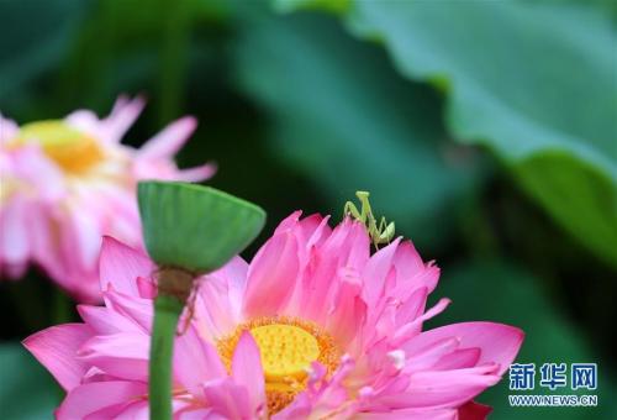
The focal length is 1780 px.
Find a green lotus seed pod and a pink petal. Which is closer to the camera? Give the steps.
Green lotus seed pod: at (195, 225), depth ≈ 79.6 cm
Pink petal: at (478, 337), depth ≈ 88.3 cm
Compare the depths: 79.6 < 88.3
Closer to the camera: green lotus seed pod
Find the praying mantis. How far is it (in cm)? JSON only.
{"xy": [370, 220], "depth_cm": 93.9}
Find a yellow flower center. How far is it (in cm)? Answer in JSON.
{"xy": [284, 355], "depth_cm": 90.5}
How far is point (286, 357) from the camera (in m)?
0.91
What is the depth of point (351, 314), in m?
0.90
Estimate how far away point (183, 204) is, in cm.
79.3
